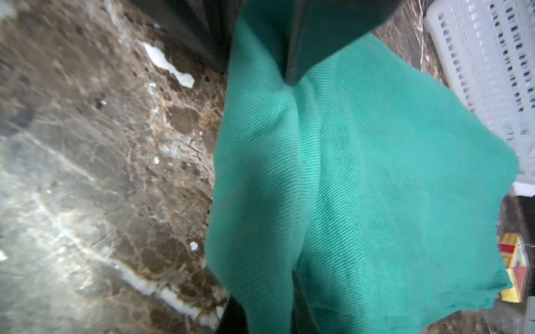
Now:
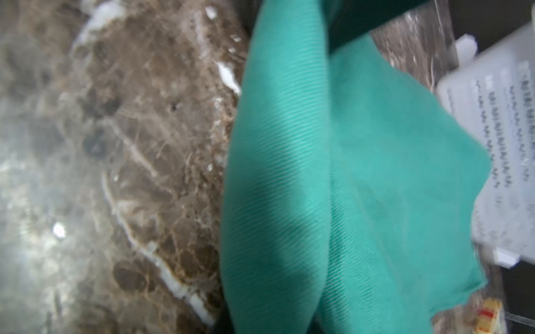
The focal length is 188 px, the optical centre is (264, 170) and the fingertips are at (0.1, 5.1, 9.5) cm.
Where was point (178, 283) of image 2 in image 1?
[144, 281]
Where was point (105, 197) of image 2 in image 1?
[42, 212]
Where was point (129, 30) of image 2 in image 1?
[24, 25]
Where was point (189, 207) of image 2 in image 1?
[140, 205]
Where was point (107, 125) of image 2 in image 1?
[24, 138]
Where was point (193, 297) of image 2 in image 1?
[163, 291]
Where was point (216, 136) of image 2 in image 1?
[158, 125]
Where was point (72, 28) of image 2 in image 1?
out of view
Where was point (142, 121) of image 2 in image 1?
[65, 125]
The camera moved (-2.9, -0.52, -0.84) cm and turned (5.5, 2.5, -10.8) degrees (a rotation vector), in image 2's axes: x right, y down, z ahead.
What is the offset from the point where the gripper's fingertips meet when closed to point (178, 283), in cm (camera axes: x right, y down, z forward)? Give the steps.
Match in image 1: (144, 281)
Lens distortion: small
With the camera's turn undone = (144, 281) rotated by (-5.5, -2.5, 10.8) degrees = (102, 283)
Disparity in x = 102 - 178 = -76 px
Pixels from centre = 102 - 264 = -162 px
Depth = (focal length * move right - pixels from centre * move ahead) / disparity = (188 * (-2.9) - (-162) * (-0.84)) / (-76) = (-545.2 - 136.08) / (-76) = -681.28 / (-76) = 9.0 cm
Right of the camera ~ -4.1 cm
Down from the camera ~ 5.1 cm
From the fingertips = (right, down, depth) - fingertips = (-4.1, 5.1, 9.0) - (0.1, 5.1, 9.5) = (-4.2, 0.0, -0.5) cm
If I closed now, would that point be between the fingertips? maybe
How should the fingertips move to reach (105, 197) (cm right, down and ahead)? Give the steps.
Match in image 1: (42, 212)
Lens distortion: small
With the camera's turn undone = (42, 212) rotated by (-5.5, -2.5, 10.8) degrees = (11, 187)
Disparity in x = 11 - 105 = -94 px
Pixels from centre = 11 - 264 = -253 px
Depth = (focal length * move right - pixels from centre * move ahead) / disparity = (188 * (-2.9) - (-253) * (-0.84)) / (-94) = (-545.2 - 212.52) / (-94) = -757.72 / (-94) = 8.1 cm
Right of the camera = (x - centre x) * depth / focal length = (105 - 264) * 8.1 / 188 = -6.9 cm
Down from the camera = (y - centre y) * depth / focal length = (197 - 170) * 8.1 / 188 = 1.2 cm
From the fingertips = (right, down, depth) - fingertips = (-6.9, 1.2, 8.1) - (0.1, 5.1, 9.5) = (-7.0, -3.9, -1.4) cm
If I closed now, would that point be between the fingertips? no
